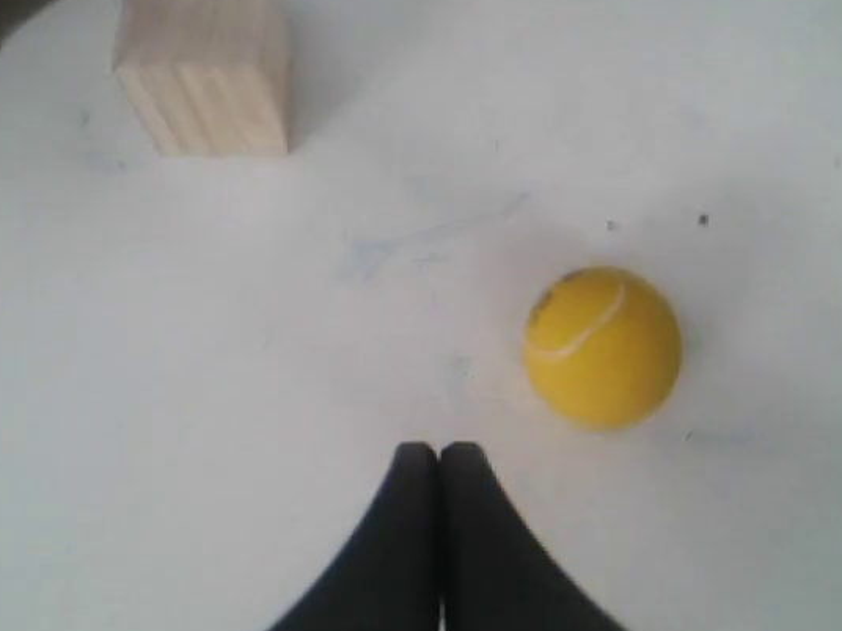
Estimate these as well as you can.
true width of the ball near (602,349): 0.058 metres
camera-to-ball near (602,349) distance: 0.274 metres
